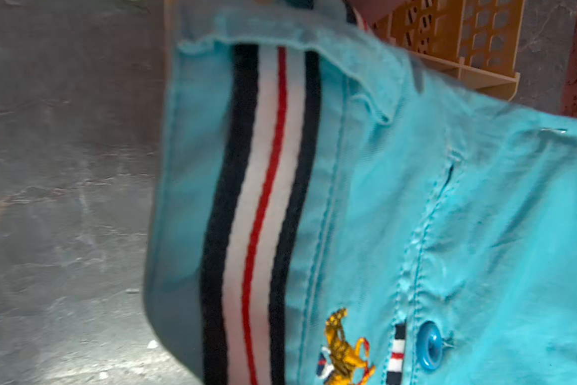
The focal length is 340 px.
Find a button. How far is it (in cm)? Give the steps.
Position in the image: (428, 345)
Endpoints: (430, 321), (430, 371)
Size in pixels = 371 - 321 = 50 px
True size: about 2.5 cm
Distance = focal length * true size / size in pixels = 340 * 2.5 / 50 = 17.0 cm
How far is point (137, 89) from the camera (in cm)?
28.6
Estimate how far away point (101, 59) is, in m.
0.272
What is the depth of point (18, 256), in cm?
27.2
